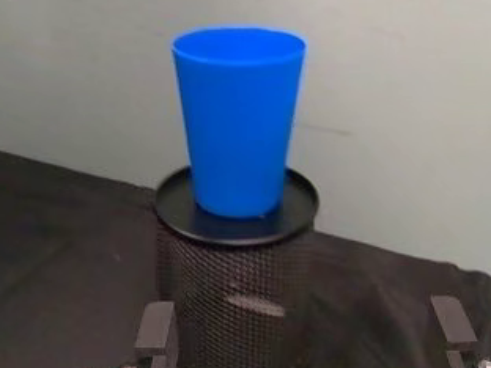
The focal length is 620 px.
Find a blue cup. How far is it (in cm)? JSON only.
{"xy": [238, 74], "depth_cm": 26.0}
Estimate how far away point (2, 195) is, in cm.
49.7
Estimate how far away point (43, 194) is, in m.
0.501
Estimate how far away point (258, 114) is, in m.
0.270
